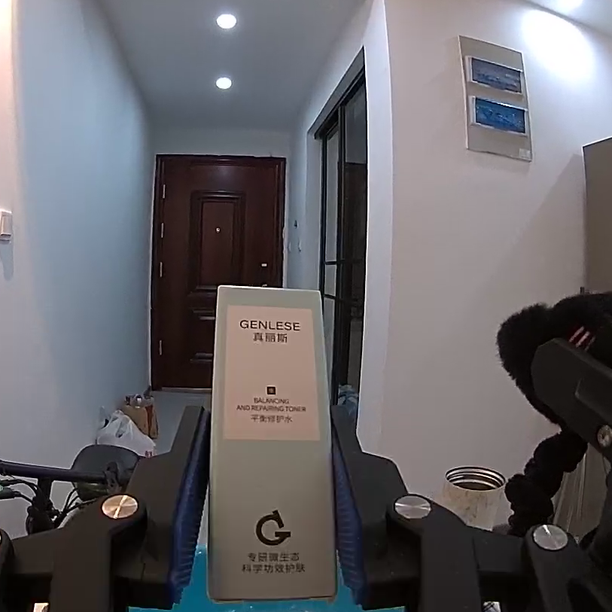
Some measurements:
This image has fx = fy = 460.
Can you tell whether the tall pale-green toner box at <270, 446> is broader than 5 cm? Nope
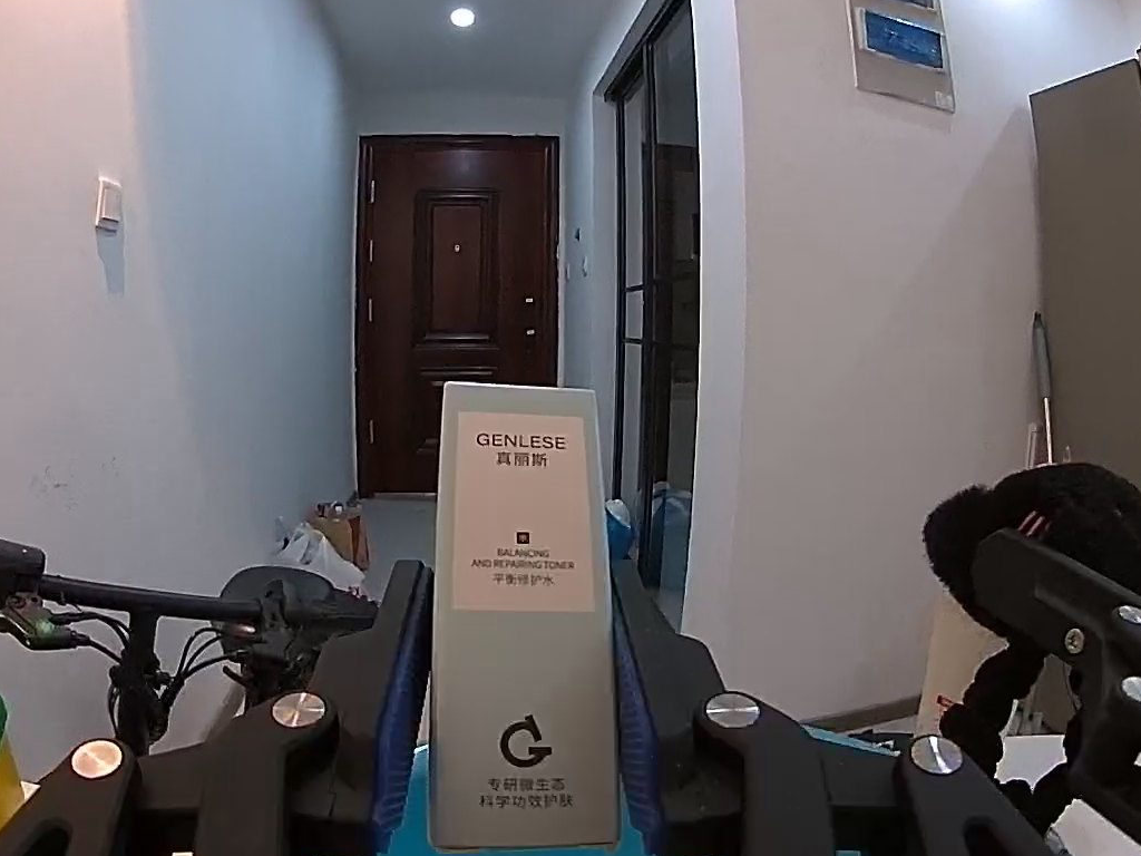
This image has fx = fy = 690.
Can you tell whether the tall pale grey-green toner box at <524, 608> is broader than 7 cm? Nope
